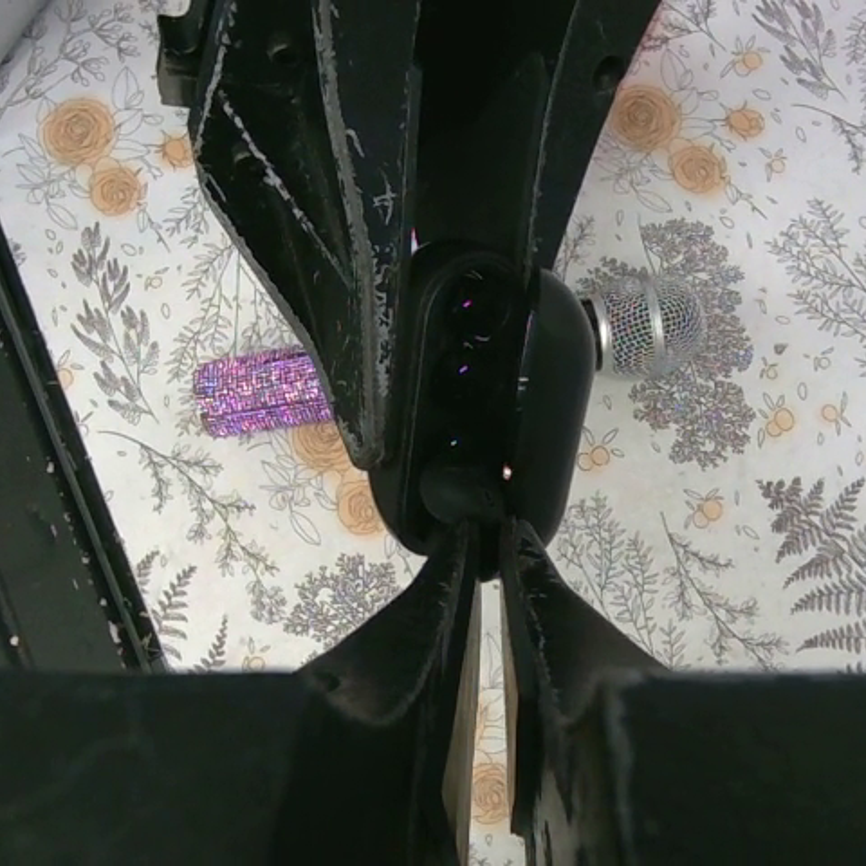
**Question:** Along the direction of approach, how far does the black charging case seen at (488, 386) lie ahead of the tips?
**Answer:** ~24 mm

